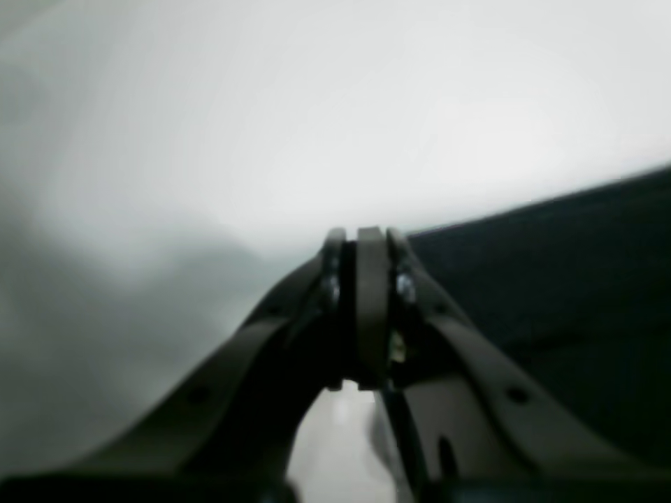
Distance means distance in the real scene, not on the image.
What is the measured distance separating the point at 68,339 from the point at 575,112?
351 mm

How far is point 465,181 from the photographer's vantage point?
202 millimetres

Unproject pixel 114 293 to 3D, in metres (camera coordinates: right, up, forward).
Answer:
(-0.149, -0.028, 0.268)

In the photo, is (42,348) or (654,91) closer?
(654,91)

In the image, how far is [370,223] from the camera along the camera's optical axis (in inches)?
8.48

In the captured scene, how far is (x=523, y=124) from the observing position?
19.5cm

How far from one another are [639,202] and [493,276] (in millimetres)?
77

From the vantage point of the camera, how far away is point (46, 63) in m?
0.298

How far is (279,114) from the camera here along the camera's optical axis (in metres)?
0.237

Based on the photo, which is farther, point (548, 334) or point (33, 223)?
point (33, 223)

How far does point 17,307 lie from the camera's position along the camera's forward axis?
0.966ft

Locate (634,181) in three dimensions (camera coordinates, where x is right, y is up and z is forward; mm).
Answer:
(146, 34, 175)

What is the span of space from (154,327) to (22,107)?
0.672 ft

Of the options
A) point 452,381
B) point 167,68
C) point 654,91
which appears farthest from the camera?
point 167,68

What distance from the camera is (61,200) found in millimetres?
286

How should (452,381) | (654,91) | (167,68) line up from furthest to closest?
(167,68) > (654,91) > (452,381)

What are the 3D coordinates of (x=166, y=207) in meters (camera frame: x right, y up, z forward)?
(-0.111, 0.029, 0.259)

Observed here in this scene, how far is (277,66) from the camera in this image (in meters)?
0.239

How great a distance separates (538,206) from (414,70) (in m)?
0.103

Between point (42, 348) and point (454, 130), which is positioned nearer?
point (454, 130)

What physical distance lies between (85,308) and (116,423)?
8.2 cm

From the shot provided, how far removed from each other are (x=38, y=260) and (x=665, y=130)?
400mm

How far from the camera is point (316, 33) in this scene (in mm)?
233
